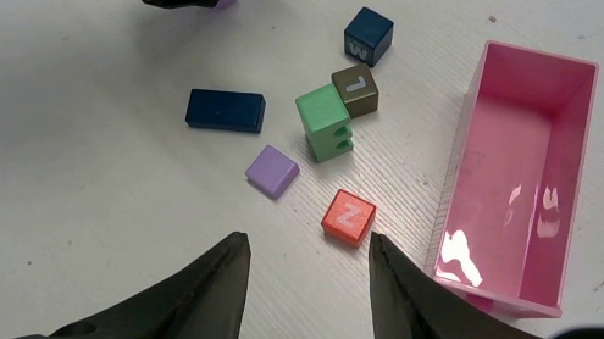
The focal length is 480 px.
If you swept your eyes down from the top edge of the picture, which of the green block located at (323, 115) or the blue brick located at (370, 32) would you come to first? Format: JSON -> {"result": "the blue brick"}
Suppose two grippers wait at opposite side edges of the image. Which one, left or right, has the shorter reach to the pink tray located at (500, 245)? Format: JSON -> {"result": "right"}
